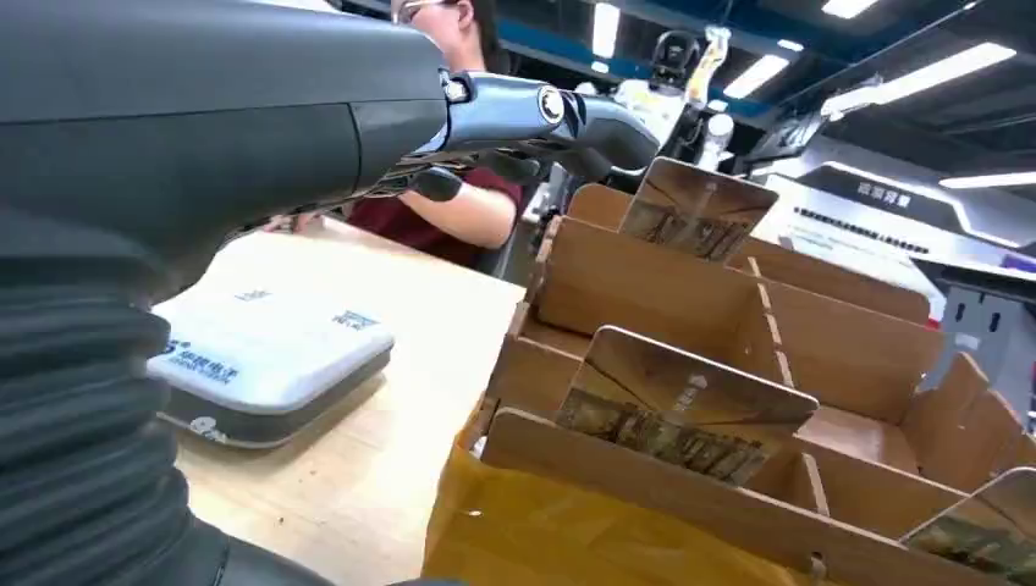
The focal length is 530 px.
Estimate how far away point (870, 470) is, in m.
0.156
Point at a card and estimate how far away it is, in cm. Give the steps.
Pixel: (695, 213)
Opposite edges: (637, 192), (753, 228)
Span in the image = √((753 − 637)² + (228 − 192)²) = 121 px
Actual span ≈ 5.0 cm
Distance = focal length × actual span / span in the image = 530 × 5.0 / 121 = 21.9 cm
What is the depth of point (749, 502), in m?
0.136
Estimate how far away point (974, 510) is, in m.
0.124
